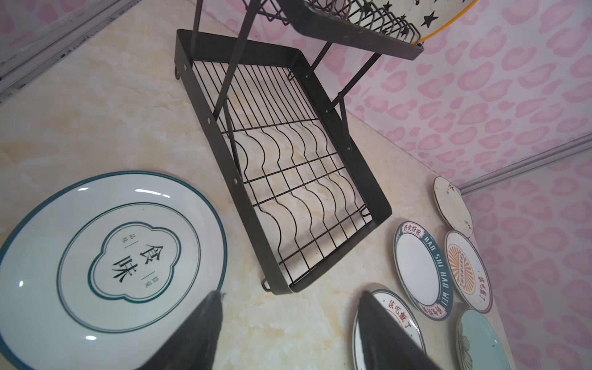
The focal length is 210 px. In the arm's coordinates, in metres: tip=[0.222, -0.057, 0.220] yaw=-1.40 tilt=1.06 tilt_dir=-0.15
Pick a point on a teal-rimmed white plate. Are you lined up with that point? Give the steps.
Teal-rimmed white plate: at (114, 257)
Spot straight below the gripper: (200, 308)
Gap right in the picture ≈ -0.101 m
Gap up in the picture ≈ 0.046 m
Picture right, in the arm's axes = (cos(yaw), sin(yaw)) = (cos(-1.40), sin(-1.40)) = (0.170, -0.985)
Picture up, in the arm's axes = (-sin(yaw), cos(yaw)) = (0.985, 0.170)
Move = gap right × picture right + gap up × picture up = -0.101 × (0.170, -0.985) + 0.046 × (0.985, 0.170) = (0.028, 0.107) m
Goal = tip + move = (0.222, -0.057) + (0.028, 0.107) = (0.250, 0.050) m
Length of the move = √(0.028² + 0.107²) = 0.111 m
Lined up (within 0.02 m)? 0.111 ≥ 0.02, so no
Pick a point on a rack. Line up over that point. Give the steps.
Rack: at (311, 203)
Spot straight below the gripper: (200, 308)
Gap right in the picture ≈ 0.158 m
Gap up in the picture ≈ 0.156 m
Picture right, in the arm's axes = (cos(yaw), sin(yaw)) = (cos(-1.40), sin(-1.40)) = (0.170, -0.985)
Picture up, in the arm's axes = (-sin(yaw), cos(yaw)) = (0.985, 0.170)
Move = gap right × picture right + gap up × picture up = 0.158 × (0.170, -0.985) + 0.156 × (0.985, 0.170) = (0.181, -0.129) m
Goal = tip + move = (0.222, -0.057) + (0.181, -0.129) = (0.403, -0.186) m
Length of the move = √(0.181² + (-0.129)²) = 0.222 m
Lined up already (within 0.02 m)? 0.222 ≥ 0.02, so no
